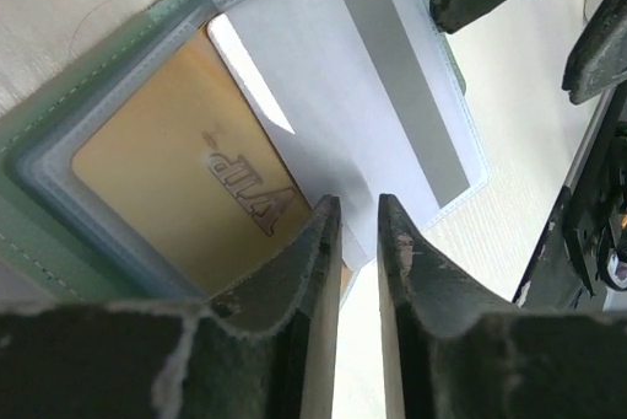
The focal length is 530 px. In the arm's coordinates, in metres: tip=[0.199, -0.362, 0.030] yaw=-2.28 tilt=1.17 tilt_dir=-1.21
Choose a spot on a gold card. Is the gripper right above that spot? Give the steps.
Gold card: at (178, 162)
Where the gripper would land: (304, 204)
Offset right in the image ~ -0.051 m
Offset up in the image ~ 0.012 m
Image right, in the arm's axes = (cos(yaw), sin(yaw)) = (cos(-2.28), sin(-2.28)) = (-0.651, -0.759)
Image up, in the arm's axes = (-sin(yaw), cos(yaw)) = (0.759, -0.651)
Move = offset right * image right + offset up * image up = -0.051 * (-0.651, -0.759) + 0.012 * (0.759, -0.651) = (0.042, 0.031) m
Goal = tip + move = (0.199, -0.362) + (0.042, 0.031) = (0.241, -0.331) m
Length of the move = sqrt(0.042**2 + 0.031**2) = 0.052 m
Lined up (within 0.02 m)? 0.052 >= 0.02, so no
